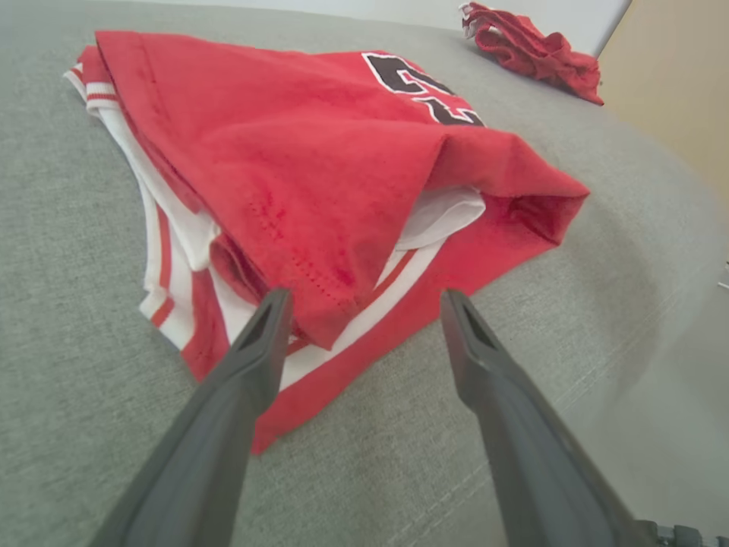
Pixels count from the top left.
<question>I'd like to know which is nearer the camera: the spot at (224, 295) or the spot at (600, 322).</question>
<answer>the spot at (224, 295)</answer>
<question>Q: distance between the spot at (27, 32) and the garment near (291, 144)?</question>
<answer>~22.3 centimetres</answer>
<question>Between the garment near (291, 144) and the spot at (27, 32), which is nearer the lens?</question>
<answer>the garment near (291, 144)</answer>
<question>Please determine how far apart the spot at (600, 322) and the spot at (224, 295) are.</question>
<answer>~20.2 centimetres</answer>
